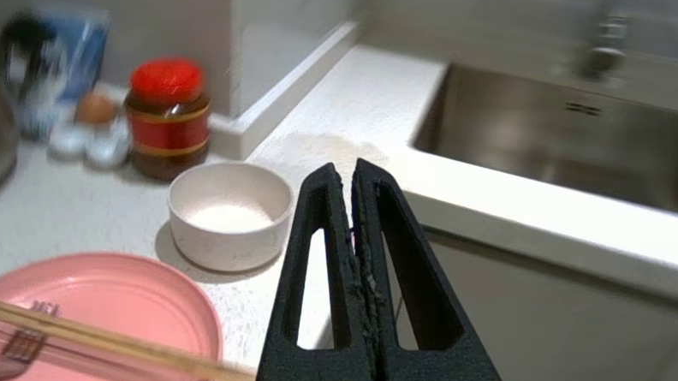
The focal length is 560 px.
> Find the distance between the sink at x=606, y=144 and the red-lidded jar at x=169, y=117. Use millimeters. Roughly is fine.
833 mm
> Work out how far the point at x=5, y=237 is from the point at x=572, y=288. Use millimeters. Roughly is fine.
601 mm
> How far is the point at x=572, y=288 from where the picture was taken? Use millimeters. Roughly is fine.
655 mm
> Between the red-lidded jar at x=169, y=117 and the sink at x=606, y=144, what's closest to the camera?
the red-lidded jar
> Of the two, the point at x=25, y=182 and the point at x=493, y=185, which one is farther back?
the point at x=493, y=185
